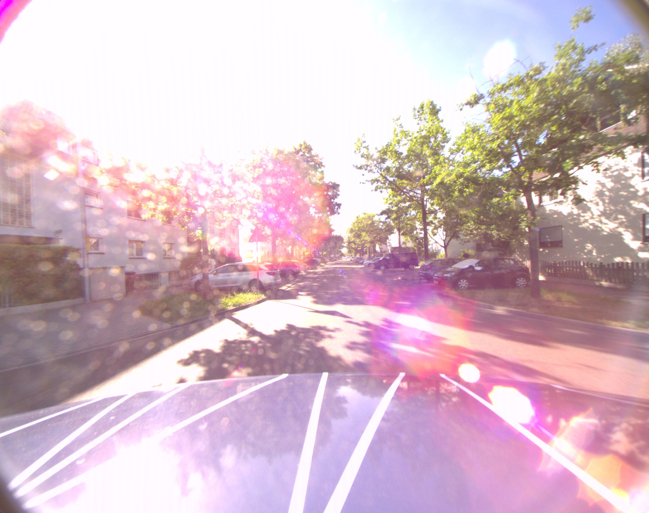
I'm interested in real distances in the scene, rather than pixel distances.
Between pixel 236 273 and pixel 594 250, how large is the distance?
18.7 metres

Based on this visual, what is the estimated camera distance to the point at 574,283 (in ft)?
34.0

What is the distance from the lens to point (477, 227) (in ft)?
52.1

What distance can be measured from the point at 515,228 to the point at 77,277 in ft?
74.0

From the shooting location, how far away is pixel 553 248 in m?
14.4

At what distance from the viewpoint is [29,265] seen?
704cm

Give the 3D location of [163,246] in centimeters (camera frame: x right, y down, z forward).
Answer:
(-1345, -101, 1886)

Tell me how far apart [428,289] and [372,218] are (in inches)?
1094

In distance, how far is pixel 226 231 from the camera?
2996cm

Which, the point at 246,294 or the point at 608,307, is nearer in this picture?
the point at 608,307

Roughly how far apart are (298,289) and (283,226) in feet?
44.5

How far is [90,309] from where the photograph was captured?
26.0 feet

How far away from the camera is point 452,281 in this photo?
10.2m

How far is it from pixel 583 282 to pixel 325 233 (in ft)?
95.5

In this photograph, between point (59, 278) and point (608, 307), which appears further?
point (59, 278)

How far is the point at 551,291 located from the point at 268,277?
12.4 metres

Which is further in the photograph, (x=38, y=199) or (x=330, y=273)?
(x=330, y=273)

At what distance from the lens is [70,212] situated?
12.3 meters

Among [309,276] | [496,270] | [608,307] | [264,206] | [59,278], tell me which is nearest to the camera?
[608,307]

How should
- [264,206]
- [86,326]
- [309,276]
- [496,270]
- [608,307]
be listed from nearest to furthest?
[86,326]
[608,307]
[496,270]
[264,206]
[309,276]

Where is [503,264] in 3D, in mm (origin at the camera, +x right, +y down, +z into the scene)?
(9014, 260, 11538)

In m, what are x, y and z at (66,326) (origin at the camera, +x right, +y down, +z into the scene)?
(-6.93, 1.81, 6.10)

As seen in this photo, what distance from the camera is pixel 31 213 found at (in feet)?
35.3
